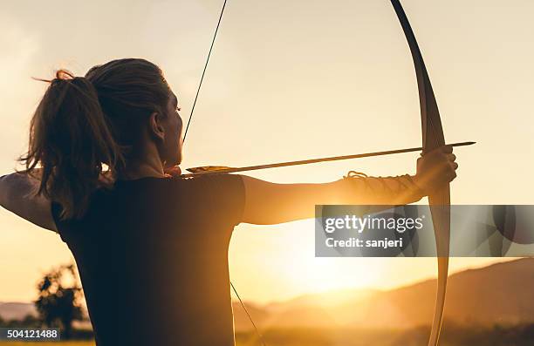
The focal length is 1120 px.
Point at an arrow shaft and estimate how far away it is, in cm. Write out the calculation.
Location: (310, 160)
Opposite edges: (181, 176), (475, 142)
Size in pixels = sqrt((475 - 181)^2 + (176 - 142)^2) = 296 px
Actual size ≈ 64.0 cm
Depth = focal length * actual size / size in pixels = 1120 * 64.0 / 296 = 242.2 cm
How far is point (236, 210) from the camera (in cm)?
185.6
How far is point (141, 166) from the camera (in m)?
1.916
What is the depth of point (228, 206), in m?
1.847
